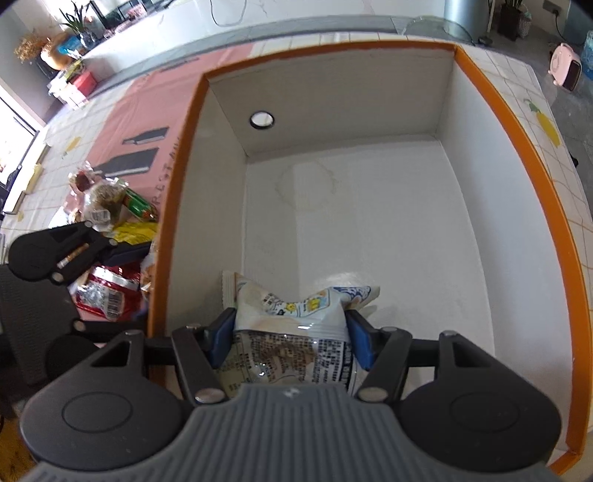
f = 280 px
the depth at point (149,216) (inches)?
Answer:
Depth: 11.0 inches.
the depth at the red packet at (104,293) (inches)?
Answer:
Depth: 9.6 inches.
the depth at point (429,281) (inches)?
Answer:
Depth: 8.3 inches.
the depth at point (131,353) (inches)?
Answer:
Depth: 2.7 inches.
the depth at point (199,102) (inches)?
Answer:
Depth: 7.1 inches.
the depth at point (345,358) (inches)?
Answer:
Depth: 4.5 inches.
